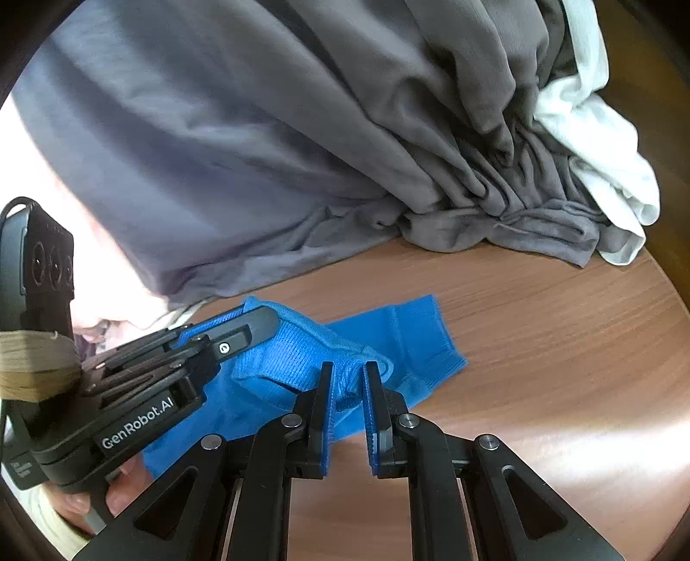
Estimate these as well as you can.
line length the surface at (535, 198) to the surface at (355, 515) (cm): 31
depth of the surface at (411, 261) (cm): 29
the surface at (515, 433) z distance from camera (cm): 14
